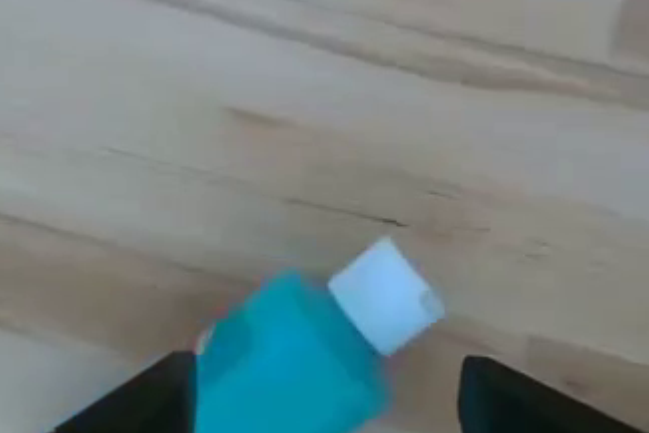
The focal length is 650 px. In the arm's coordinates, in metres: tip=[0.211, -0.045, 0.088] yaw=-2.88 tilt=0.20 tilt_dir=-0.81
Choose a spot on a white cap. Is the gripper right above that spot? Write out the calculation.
White cap: at (385, 297)
Going straight down, the gripper lands at: (333, 267)
Error right in the image ≈ 0.017 m
Error up in the image ≈ -0.009 m
Image right, in the arm's axes = (cos(yaw), sin(yaw)) = (cos(-2.88), sin(-2.88)) = (-0.966, -0.259)
Image up, in the arm's axes = (-sin(yaw), cos(yaw)) = (0.259, -0.966)
Move = error right · image right + error up · image up = 0.017 · (-0.966, -0.259) + (-0.009) · (0.259, -0.966) = (-0.019, 0.004) m
Target = tip + move = (0.211, -0.045) + (-0.019, 0.004) = (0.192, -0.041) m
Length of the move = √((-0.019)² + 0.004²) = 0.019 m
Lined up (within 0.02 m)? 0.019 < 0.02, so yes
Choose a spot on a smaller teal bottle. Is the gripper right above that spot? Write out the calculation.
Smaller teal bottle: at (293, 387)
Going straight down, the gripper lands at: (333, 267)
Error right in the image ≈ -0.011 m
Error up in the image ≈ -0.028 m
Image right, in the arm's axes = (cos(yaw), sin(yaw)) = (cos(-2.88), sin(-2.88)) = (-0.966, -0.259)
Image up, in the arm's axes = (-sin(yaw), cos(yaw)) = (0.259, -0.966)
Move = error right · image right + error up · image up = -0.011 · (-0.966, -0.259) + (-0.028) · (0.259, -0.966) = (0.003, 0.030) m
Target = tip + move = (0.211, -0.045) + (0.003, 0.030) = (0.214, -0.015) m
Length of the move = √(0.003² + 0.030²) = 0.030 m
Lined up (within 0.02 m)? 0.030 ≥ 0.02, so no
